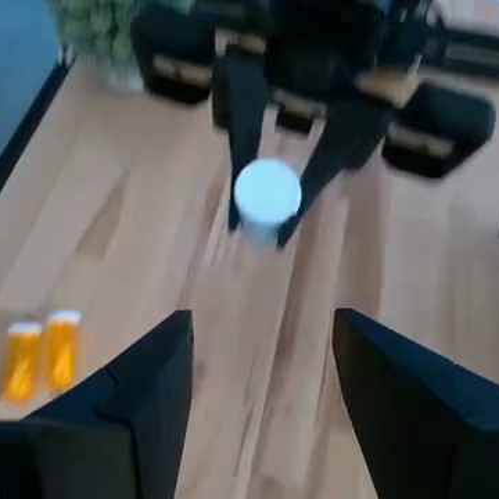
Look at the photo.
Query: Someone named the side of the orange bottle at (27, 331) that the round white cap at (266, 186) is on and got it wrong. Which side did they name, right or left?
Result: left
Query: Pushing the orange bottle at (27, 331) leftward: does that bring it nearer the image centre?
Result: no
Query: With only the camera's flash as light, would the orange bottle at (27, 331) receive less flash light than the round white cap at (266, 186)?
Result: yes
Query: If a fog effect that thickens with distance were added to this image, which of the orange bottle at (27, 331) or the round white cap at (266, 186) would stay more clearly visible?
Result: the round white cap
